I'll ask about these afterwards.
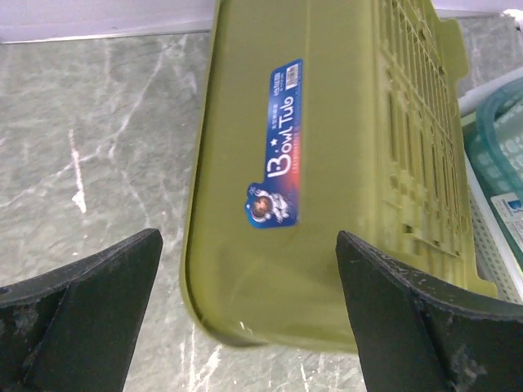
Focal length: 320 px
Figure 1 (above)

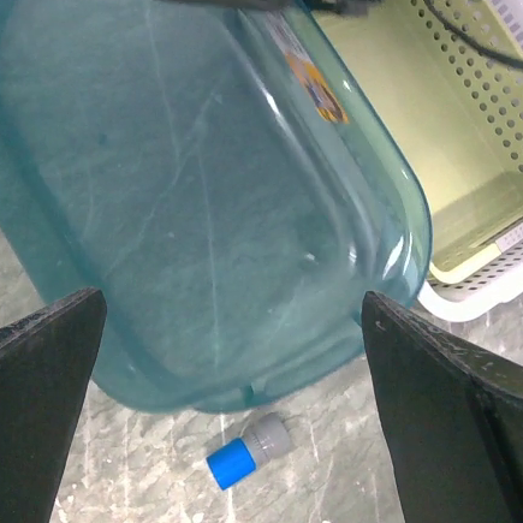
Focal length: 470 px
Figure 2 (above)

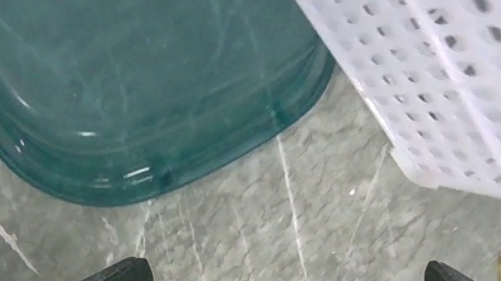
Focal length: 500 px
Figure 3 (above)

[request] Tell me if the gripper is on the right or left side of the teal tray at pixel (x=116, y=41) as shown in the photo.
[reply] right
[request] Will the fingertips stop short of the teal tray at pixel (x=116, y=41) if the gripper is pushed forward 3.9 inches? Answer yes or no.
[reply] yes
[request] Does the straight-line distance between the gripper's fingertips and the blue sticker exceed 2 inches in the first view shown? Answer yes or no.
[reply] yes
